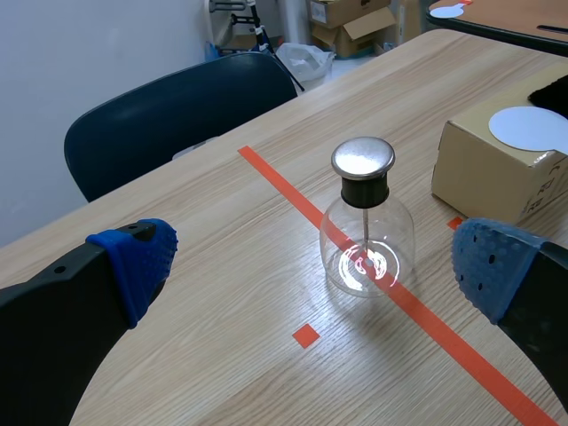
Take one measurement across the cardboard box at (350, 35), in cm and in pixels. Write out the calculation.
Physical size ≈ 39.0 cm
Edges: (322, 43), (389, 26)
Size in the image = sqrt((389 - 322)^2 + (43 - 26)^2) = 69 px
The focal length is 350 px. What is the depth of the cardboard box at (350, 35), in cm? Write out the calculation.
Depth = focal length * physical size / size in the image = 350 * 39.0 / 69 = 197.8 cm
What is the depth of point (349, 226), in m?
0.306
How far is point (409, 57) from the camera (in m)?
0.659
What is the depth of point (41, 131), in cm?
108.5
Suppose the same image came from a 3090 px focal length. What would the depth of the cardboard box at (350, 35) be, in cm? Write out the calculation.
Depth = focal length * physical size / size in the image = 3090 * 39.0 / 69 = 1746.5 cm
